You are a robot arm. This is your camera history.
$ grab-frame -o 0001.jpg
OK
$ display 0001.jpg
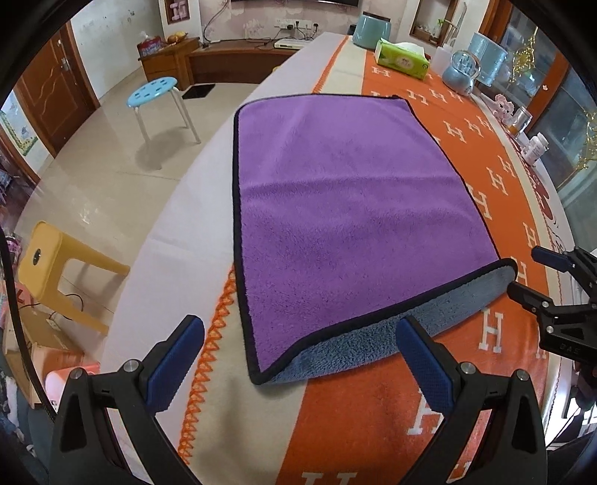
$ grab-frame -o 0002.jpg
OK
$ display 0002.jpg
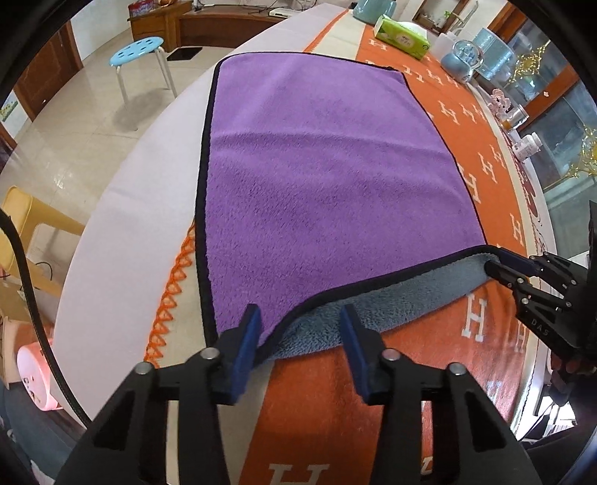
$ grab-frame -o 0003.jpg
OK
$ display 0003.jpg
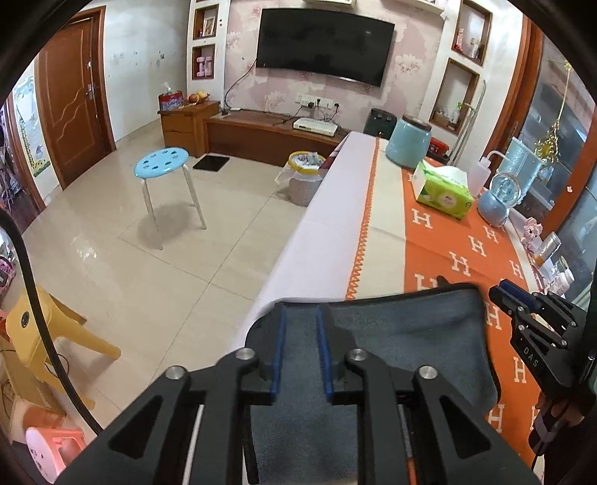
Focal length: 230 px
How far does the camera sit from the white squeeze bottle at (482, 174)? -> 470 millimeters
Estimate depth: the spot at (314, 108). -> 1761 millimeters
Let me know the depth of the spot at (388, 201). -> 415 millimeters
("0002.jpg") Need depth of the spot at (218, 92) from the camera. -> 180 millimeters
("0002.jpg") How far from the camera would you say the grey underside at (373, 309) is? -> 136 millimeters
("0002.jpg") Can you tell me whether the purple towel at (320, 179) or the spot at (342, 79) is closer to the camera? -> the purple towel at (320, 179)
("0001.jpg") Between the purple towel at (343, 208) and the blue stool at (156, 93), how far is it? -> 1229 millimeters
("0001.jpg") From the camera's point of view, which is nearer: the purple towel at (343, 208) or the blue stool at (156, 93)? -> the purple towel
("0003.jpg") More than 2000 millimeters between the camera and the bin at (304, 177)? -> no
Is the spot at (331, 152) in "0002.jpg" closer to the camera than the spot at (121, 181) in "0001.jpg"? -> yes
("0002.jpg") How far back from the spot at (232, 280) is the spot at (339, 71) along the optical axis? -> 95 millimeters
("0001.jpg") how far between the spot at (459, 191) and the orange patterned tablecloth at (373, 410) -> 265 millimeters
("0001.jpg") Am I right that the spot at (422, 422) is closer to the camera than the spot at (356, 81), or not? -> yes
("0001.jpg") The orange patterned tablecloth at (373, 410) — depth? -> 140 millimeters
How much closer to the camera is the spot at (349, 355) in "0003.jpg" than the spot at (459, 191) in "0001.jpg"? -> 154 millimeters
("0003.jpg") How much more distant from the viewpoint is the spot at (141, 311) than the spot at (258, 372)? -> 856 millimeters
